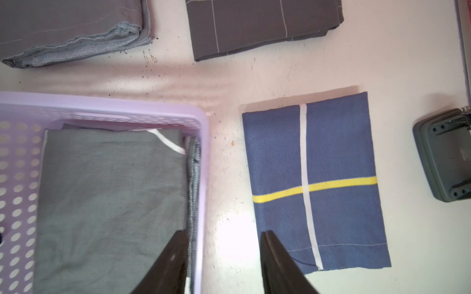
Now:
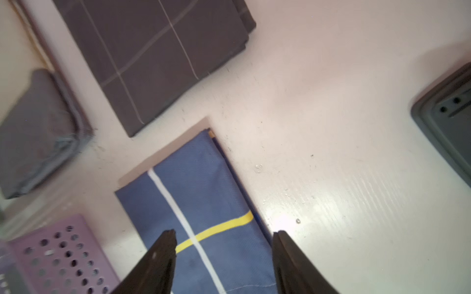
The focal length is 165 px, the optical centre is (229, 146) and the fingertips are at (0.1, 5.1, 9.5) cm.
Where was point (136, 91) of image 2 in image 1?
[221, 21]
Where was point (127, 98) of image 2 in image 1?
[210, 23]
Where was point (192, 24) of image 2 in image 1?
out of view
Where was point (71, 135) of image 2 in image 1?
[138, 28]
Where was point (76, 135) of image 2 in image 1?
[141, 31]
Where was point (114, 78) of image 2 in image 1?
[205, 0]
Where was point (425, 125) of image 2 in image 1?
[420, 138]
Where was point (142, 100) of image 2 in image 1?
[225, 31]
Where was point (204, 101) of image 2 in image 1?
[276, 60]
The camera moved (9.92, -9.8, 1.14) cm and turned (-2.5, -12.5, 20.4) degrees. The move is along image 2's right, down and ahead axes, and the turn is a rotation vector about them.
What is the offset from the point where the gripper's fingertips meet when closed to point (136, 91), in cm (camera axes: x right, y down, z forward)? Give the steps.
Match in image 1: (221, 21)
Lens distortion: small
Without the rotation = (221, 21) rotated by (2.5, 12.5, -20.4) degrees = (211, 16)
Disparity in x = 211 − 136 = 75 px
Pixels from centre = 211 − 229 = -18 px
Depth = (focal length × move right − pixels from centre × move ahead) / disparity = (165 × 9.92 − (-18) × 1.14) / 75 = (1636.8 − (-20.52)) / 75 = 1657.32 / 75 = 22.1 cm
Right of the camera ≈ -12.5 cm
Down from the camera ≈ -6.9 cm
Offset = (right, down, depth) − fingertips = (-12.5, -6.9, 22.1) − (0.1, 5.1, 9.5) = (-12.6, -12.0, 12.6) cm
Between the fingers? no
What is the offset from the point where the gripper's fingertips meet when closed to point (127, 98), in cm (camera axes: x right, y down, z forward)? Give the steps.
Match in image 1: (210, 23)
Lens distortion: small
Without the rotation = (210, 23) rotated by (2.5, 12.5, -20.4) degrees = (202, 24)
Disparity in x = 202 − 127 = 75 px
Pixels from centre = 202 − 229 = -27 px
Depth = (focal length × move right − pixels from centre × move ahead) / disparity = (165 × 9.92 − (-27) × 1.14) / 75 = (1636.8 − (-30.78)) / 75 = 1667.58 / 75 = 22.2 cm
Right of the camera ≈ -13.6 cm
Down from the camera ≈ -6.1 cm
Offset = (right, down, depth) − fingertips = (-13.6, -6.1, 22.2) − (0.1, 5.1, 9.5) = (-13.7, -11.2, 12.7) cm
Between the fingers? no
